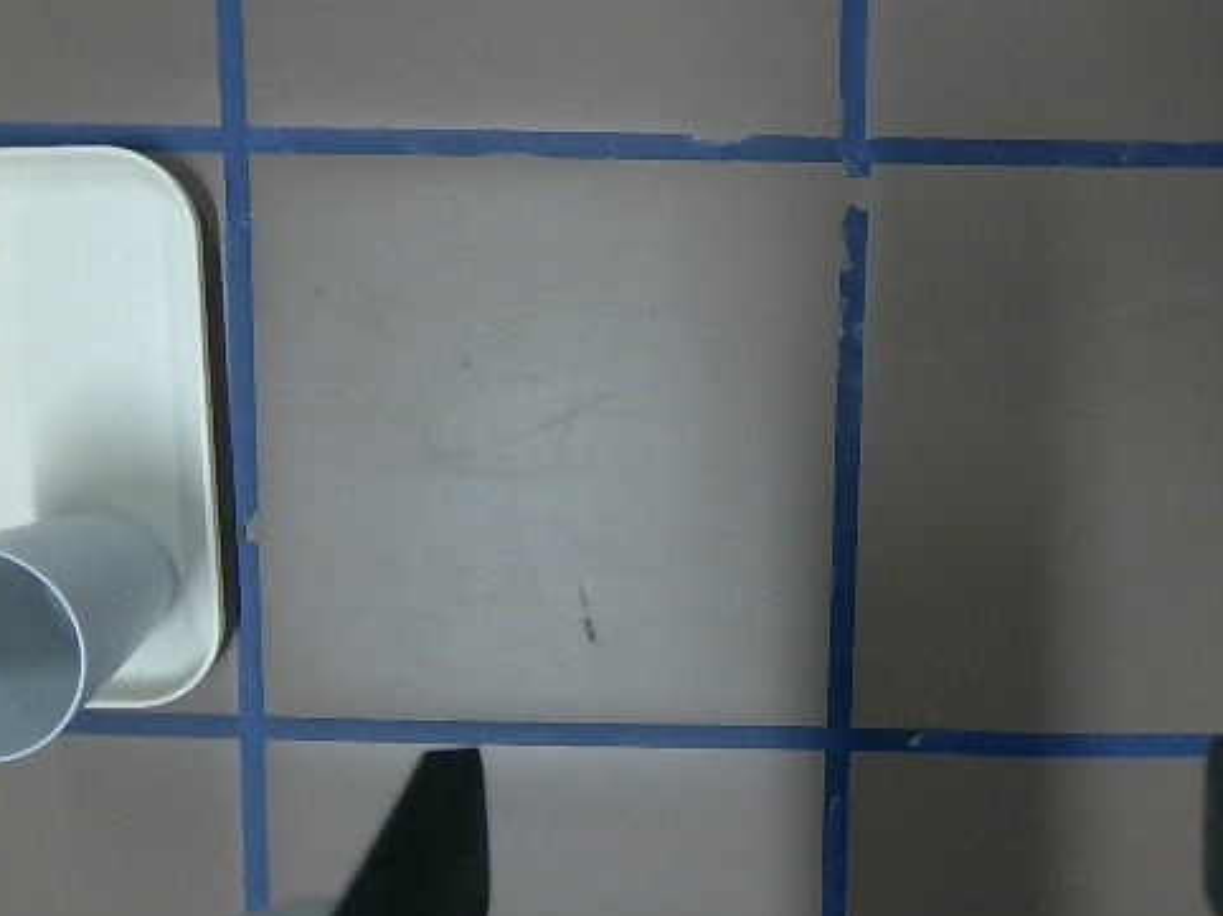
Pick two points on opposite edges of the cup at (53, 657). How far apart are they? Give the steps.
Actual span ≈ 8.0 cm
Edge pixels: (53, 518), (53, 739)
Span in pixels = 739 - 518 = 221 px
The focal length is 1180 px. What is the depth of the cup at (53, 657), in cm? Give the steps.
Distance from the camera = focal length × actual span / span in pixels = 1180 × 8.0 / 221 = 42.7 cm
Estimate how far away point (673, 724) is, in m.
0.486
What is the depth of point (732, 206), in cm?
45.9
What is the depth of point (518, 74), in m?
0.453
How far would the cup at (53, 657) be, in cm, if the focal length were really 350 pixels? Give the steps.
Distance from the camera = focal length × actual span / span in pixels = 350 × 8.0 / 221 = 12.7 cm
